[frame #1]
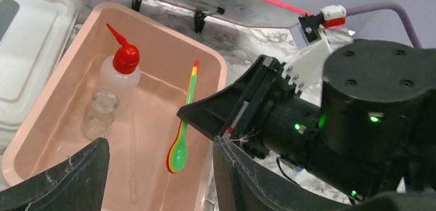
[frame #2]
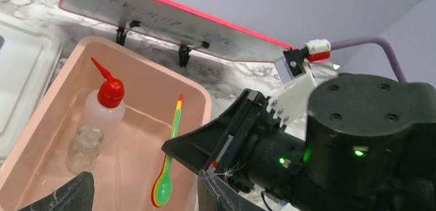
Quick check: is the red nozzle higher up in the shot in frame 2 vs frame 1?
no
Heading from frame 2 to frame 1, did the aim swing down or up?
down
